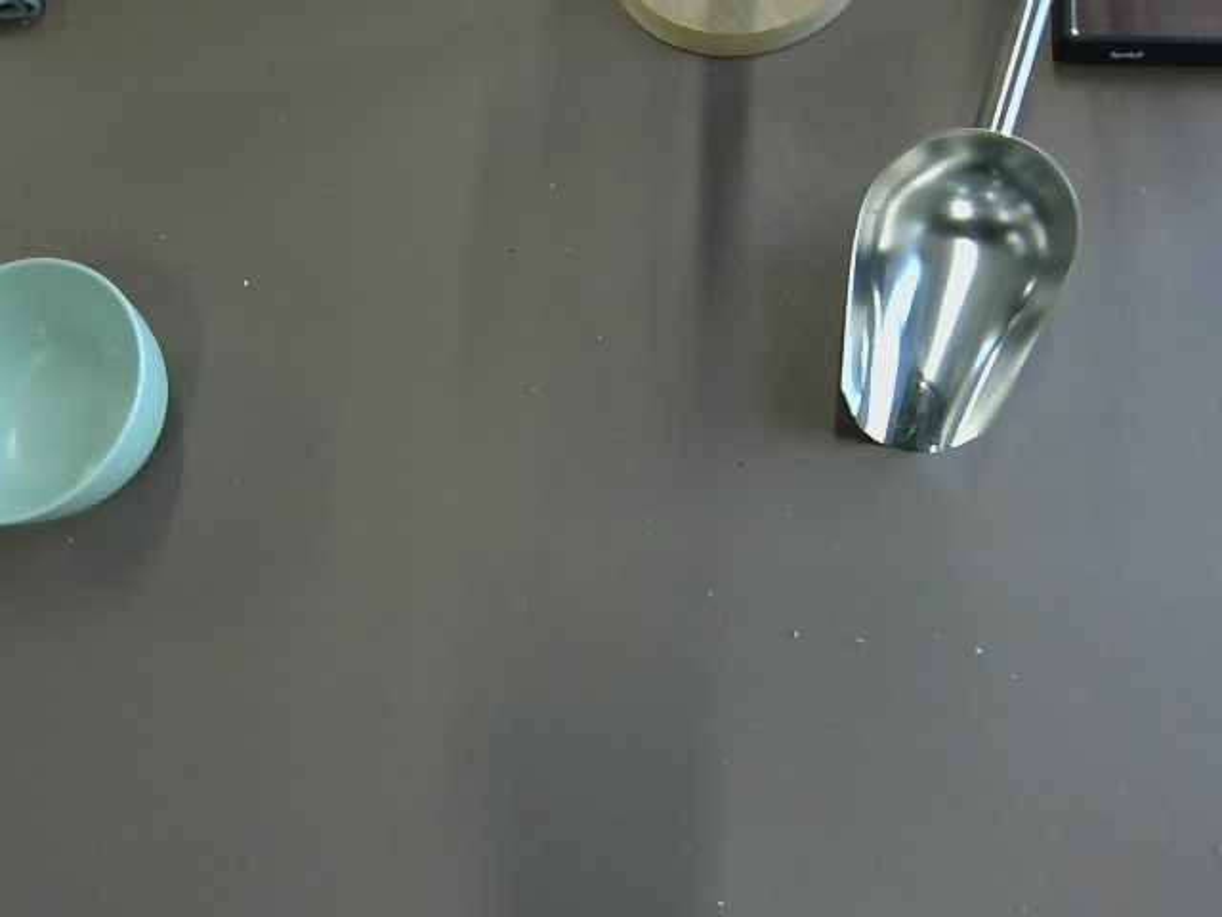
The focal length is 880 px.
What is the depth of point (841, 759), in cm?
39.4
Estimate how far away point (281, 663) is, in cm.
43.3
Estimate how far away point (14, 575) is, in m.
0.46
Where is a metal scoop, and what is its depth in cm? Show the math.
Pixel: (949, 308)
Endpoints: (862, 206), (1077, 242)
Size in pixels = √((1077 − 862)² + (242 − 206)²) = 218 px
True size ≈ 9.7 cm
Distance = focal length × true size / size in pixels = 880 × 9.7 / 218 = 39.2 cm
